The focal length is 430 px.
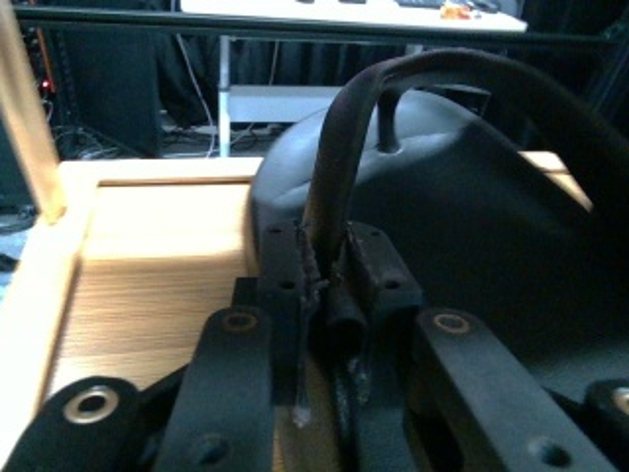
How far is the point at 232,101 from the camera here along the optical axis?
1.659 metres

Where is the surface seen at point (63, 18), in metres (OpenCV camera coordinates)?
(-0.570, -0.494, 0.924)

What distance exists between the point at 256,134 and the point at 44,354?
218.0 cm

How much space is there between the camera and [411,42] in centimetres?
113.6

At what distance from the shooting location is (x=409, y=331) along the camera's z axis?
0.080 meters

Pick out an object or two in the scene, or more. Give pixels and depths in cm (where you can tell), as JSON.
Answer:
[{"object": "strap", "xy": [341, 166]}, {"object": "shelf board", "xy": [154, 266], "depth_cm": 16.5}, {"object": "sole", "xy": [480, 225]}]

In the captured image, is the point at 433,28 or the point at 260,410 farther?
the point at 433,28

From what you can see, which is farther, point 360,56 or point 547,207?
point 360,56

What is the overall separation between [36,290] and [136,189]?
3.02 inches

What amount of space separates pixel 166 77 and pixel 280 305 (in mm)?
2010

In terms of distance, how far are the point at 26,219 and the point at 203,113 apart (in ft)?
3.024

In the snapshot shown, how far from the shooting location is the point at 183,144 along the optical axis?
1999 mm

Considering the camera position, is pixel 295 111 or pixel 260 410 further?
pixel 295 111

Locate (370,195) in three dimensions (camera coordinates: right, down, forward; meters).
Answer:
(0.027, -0.020, 0.214)

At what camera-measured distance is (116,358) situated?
130 millimetres

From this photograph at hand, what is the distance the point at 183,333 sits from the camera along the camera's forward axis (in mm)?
141

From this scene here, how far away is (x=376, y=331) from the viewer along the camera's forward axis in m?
0.081

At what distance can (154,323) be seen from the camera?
14.3 cm
